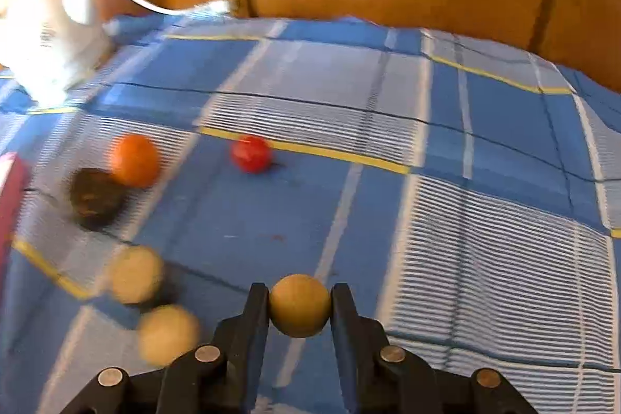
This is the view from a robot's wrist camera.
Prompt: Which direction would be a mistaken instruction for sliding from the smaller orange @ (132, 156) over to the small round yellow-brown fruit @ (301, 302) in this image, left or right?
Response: Left.

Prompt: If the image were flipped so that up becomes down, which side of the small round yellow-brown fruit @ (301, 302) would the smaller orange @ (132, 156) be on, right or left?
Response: Left.

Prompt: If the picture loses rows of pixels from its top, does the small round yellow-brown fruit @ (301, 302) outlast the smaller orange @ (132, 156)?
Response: Yes.

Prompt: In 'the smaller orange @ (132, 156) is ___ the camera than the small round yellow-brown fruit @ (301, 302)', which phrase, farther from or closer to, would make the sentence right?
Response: Farther from.

